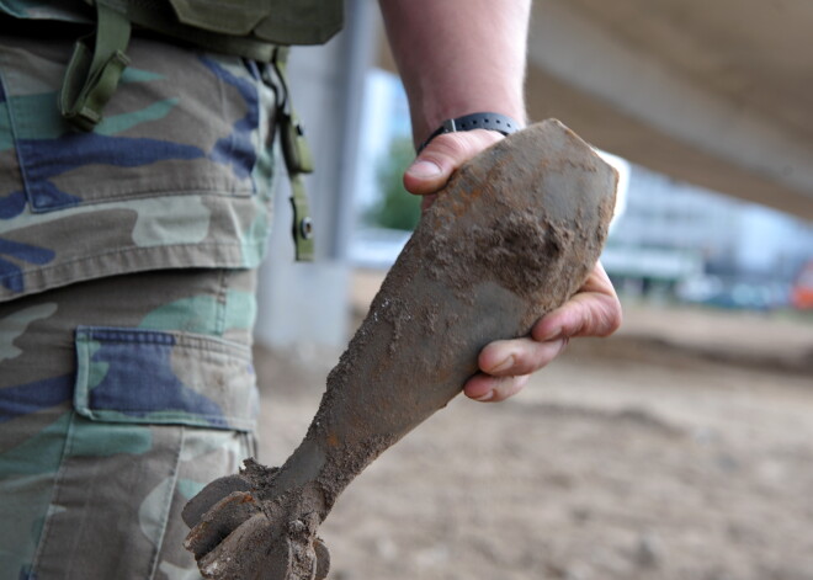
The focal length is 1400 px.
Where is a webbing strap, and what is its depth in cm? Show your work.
Location: (296, 163)
Endpoints: (281, 47), (308, 259)
Span in pixels = √((308 − 281)² + (259 − 47)²) = 214 px
Real span ≈ 16.2 cm
Distance = focal length × real span ÷ span in pixels = 1400 × 16.2 ÷ 214 = 106.0 cm
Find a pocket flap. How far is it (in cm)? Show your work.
Location: (163, 378)
Endpoints: (79, 366), (256, 390)
Span in pixels = √((256 − 79)² + (390 − 366)²) = 179 px
Real span ≈ 11.9 cm
Distance = focal length × real span ÷ span in pixels = 1400 × 11.9 ÷ 179 = 93.1 cm
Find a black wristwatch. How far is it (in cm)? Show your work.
Location: (476, 123)
Endpoints: (420, 144), (519, 123)
Span in pixels = √((519 − 420)² + (144 − 123)²) = 101 px
Real span ≈ 6.6 cm
Distance = focal length × real span ÷ span in pixels = 1400 × 6.6 ÷ 101 = 91.5 cm
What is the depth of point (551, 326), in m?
0.865
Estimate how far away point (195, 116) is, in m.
0.955
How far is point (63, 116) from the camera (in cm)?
91.3
